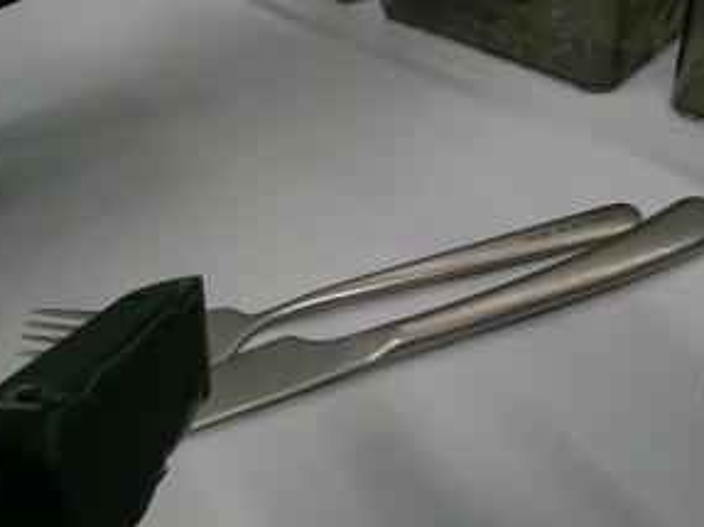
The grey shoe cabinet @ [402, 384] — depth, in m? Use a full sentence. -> I'd need a view that shows the grey shoe cabinet, and this one doesn't.
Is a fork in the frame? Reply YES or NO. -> YES
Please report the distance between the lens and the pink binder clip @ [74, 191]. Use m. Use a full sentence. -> No pink binder clip in view, so I can't say.
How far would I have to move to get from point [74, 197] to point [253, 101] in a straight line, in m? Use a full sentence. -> In the real scene, point [74, 197] and point [253, 101] are separated by 0.097m, point to point.
